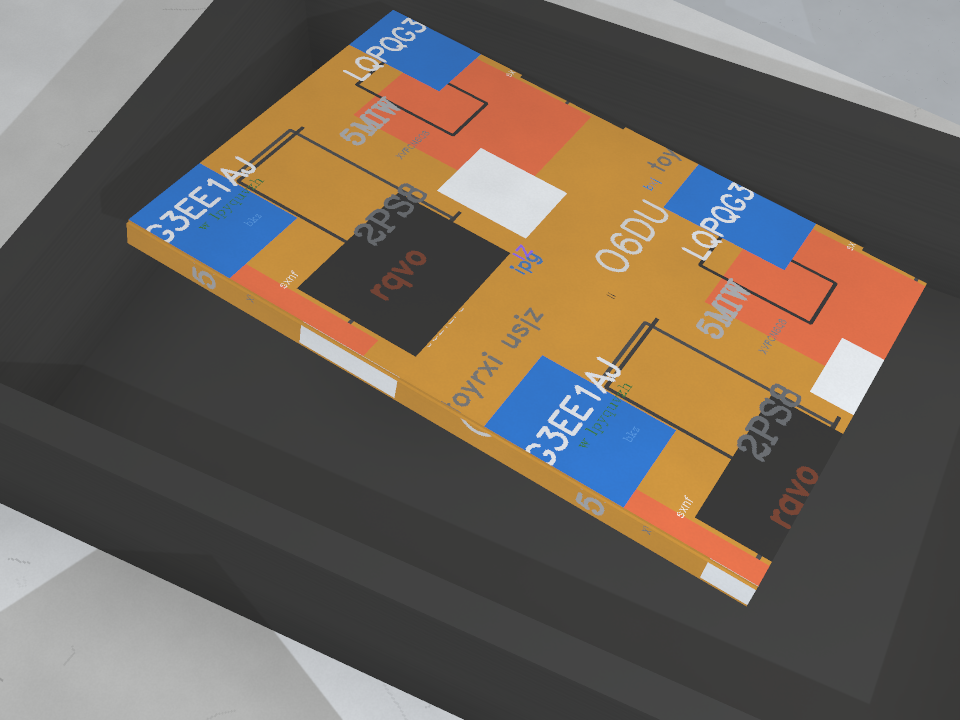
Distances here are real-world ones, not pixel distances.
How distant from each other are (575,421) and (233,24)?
0.233 m

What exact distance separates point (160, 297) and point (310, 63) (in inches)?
5.59

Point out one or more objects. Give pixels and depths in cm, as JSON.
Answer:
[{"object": "book", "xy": [546, 290], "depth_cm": 47.0}]

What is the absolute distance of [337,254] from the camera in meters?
0.465

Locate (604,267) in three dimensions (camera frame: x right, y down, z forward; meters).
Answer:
(0.043, -0.032, 0.482)

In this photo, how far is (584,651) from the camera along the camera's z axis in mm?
403

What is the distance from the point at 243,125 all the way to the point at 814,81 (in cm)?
26.3

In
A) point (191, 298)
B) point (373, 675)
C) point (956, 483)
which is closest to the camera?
point (373, 675)

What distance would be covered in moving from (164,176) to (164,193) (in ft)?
0.259

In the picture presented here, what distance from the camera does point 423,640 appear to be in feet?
1.399

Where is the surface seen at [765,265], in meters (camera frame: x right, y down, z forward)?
(0.103, -0.034, 0.495)

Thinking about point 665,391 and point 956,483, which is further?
point 956,483

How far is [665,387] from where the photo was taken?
450mm

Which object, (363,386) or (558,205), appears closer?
(558,205)

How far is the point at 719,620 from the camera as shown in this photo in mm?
486

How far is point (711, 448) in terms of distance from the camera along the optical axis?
1.430 feet

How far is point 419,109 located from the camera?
52.2 centimetres

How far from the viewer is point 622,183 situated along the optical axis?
51.2cm
